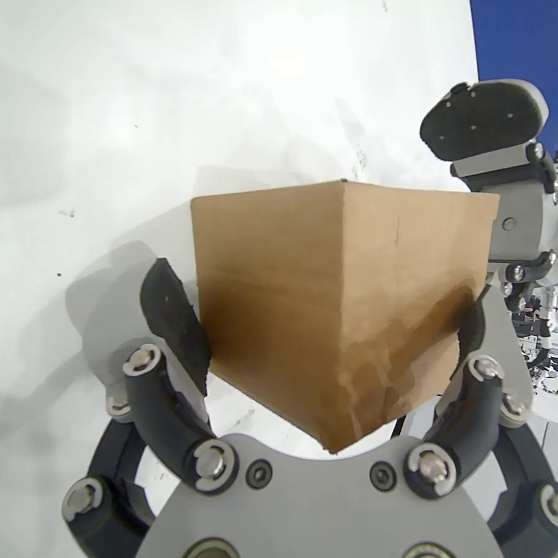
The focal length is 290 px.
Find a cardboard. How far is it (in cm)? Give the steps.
Pixel: (335, 293)
Opposite edges: (322, 444), (346, 182)
Apparent size = √((346 - 322)² + (444 - 182)²) = 263 px
True size ≈ 7.4 cm
Distance = focal length × true size / apparent size = 290 × 7.4 / 263 = 8.2 cm
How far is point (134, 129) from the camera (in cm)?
10.5
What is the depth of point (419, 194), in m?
0.090
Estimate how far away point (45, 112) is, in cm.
8.4
